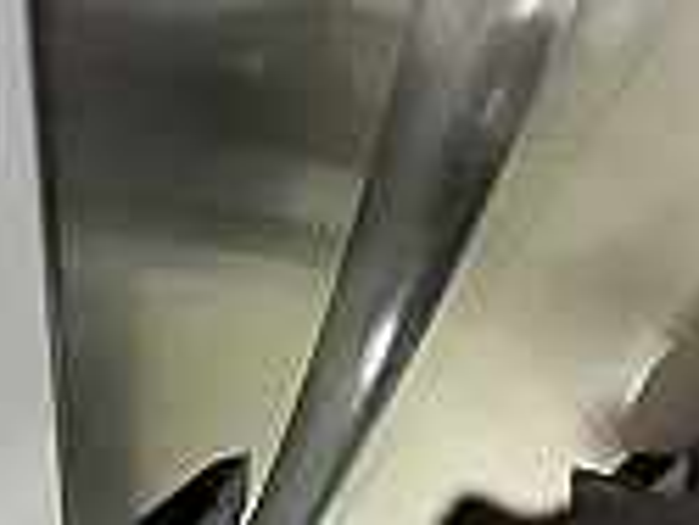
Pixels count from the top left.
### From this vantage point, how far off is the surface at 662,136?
0.746 metres

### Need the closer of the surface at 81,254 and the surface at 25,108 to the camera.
the surface at 25,108

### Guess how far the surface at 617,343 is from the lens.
0.835 metres

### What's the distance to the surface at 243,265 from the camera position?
0.186 metres

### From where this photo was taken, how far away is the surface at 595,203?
0.789 metres

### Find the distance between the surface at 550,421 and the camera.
0.938 metres

